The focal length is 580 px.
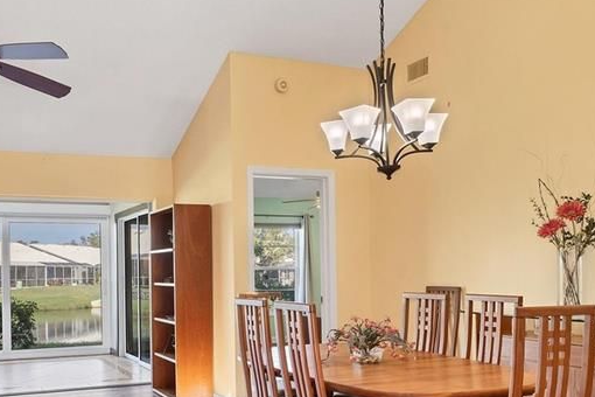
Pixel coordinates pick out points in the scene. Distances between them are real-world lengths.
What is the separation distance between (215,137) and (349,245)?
170cm

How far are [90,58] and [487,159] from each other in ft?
11.2

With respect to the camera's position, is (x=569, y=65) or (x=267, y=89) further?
(x=267, y=89)

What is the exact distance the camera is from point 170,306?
6.09 meters

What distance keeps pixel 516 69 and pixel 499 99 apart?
24cm

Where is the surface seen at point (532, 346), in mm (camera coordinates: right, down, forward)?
(1503, 986, 4070)

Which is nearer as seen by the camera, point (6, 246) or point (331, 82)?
point (331, 82)

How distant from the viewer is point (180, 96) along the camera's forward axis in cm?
582

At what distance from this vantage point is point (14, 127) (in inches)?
217

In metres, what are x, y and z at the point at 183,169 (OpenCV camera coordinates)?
(-1.24, -0.30, 6.29)

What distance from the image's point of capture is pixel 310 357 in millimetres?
2738

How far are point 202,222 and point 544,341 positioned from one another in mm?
3762

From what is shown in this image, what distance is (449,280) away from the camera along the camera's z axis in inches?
209

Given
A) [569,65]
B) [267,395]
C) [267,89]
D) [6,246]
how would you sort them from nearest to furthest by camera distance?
[267,395] → [569,65] → [267,89] → [6,246]

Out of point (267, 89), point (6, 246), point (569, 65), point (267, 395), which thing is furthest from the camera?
point (6, 246)

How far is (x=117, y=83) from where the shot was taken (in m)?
5.44

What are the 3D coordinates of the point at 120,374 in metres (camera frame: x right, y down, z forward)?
(-2.20, 2.19, 6.86)

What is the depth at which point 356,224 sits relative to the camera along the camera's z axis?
6056 mm

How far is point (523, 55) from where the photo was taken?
4922mm

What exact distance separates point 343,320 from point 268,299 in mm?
2740

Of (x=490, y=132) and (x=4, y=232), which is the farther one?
(x=4, y=232)

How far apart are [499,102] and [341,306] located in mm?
2218

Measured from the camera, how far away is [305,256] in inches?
314
